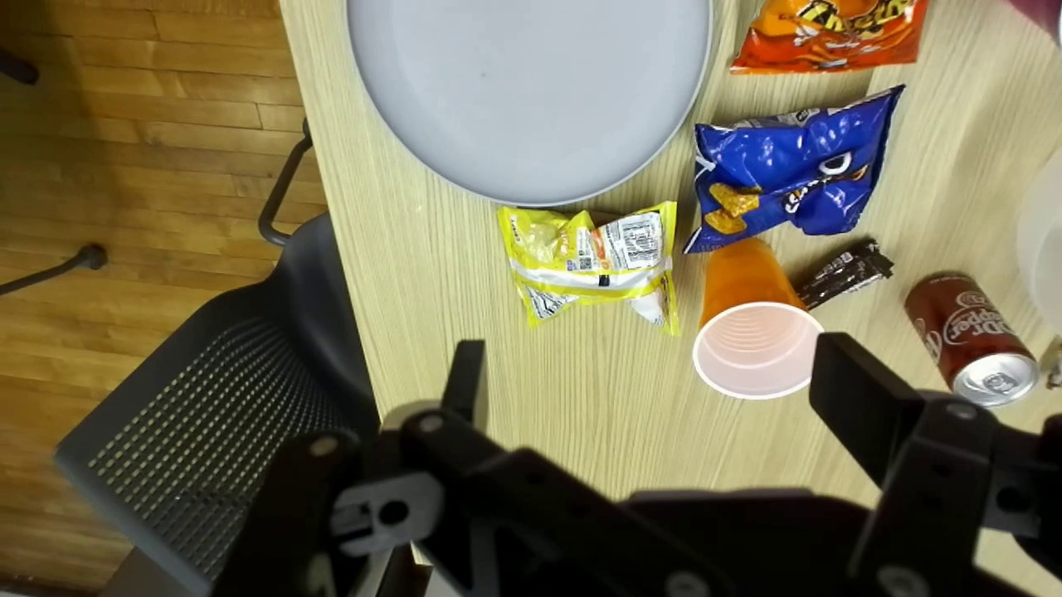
- the red soda can length: 11.3 cm.
- the red soda can @ (967, 332) → the blue chip bag @ (796, 169) length: 17.9 cm.
- depth order the blue chip bag @ (796, 169) vs the orange cup - farther: The orange cup.
- Euclidean the dark wrapped bar @ (846, 274)–the orange cup @ (751, 332): 9.3 cm.
